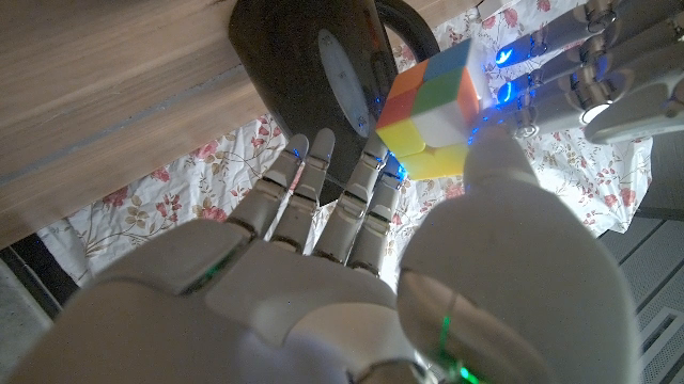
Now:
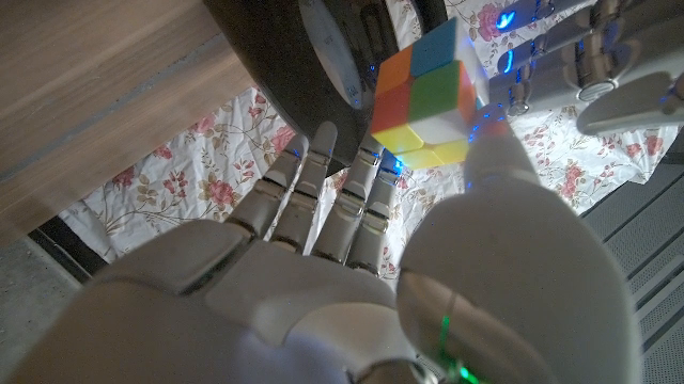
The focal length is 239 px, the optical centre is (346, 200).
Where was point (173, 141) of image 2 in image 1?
[173, 164]
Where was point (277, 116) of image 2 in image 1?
[279, 147]
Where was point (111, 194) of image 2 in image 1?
[99, 214]
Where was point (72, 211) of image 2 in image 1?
[52, 229]
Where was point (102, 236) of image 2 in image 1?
[80, 257]
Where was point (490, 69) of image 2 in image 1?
hidden
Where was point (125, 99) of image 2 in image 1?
[137, 117]
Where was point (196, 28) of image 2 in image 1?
[217, 58]
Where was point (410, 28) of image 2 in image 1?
hidden
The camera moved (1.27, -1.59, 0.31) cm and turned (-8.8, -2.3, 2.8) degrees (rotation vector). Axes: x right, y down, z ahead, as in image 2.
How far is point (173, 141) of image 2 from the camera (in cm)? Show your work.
Same point in image 1: (173, 164)
Lens distortion: small
With the camera's turn undone = (173, 164) rotated by (8.8, 2.3, -2.8) degrees = (180, 135)
Parallax in x = 180 − 173 = 7 px, too small to triangulate
Depth ≈ 52.3 cm
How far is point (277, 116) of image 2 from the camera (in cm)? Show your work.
Same point in image 1: (279, 147)
Lens distortion: small
With the camera's turn undone = (279, 147) rotated by (8.8, 2.3, -2.8) degrees = (283, 111)
Parallax in x = 283 − 277 = 6 px, too small to triangulate
Depth ≈ 56.3 cm
